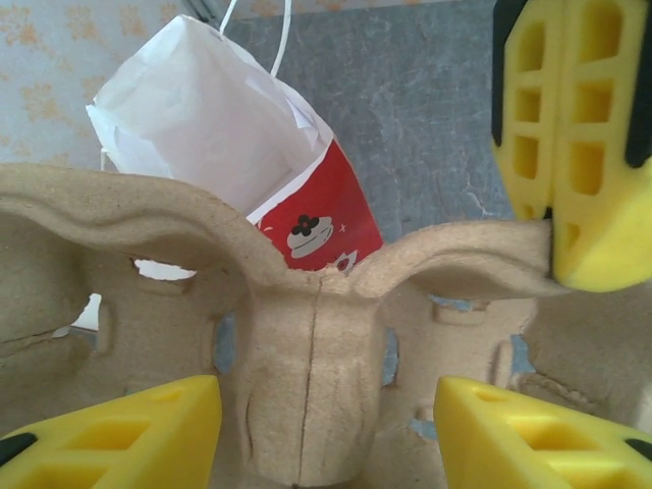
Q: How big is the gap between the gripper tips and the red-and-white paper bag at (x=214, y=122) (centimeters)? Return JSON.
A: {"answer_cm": 41.5}
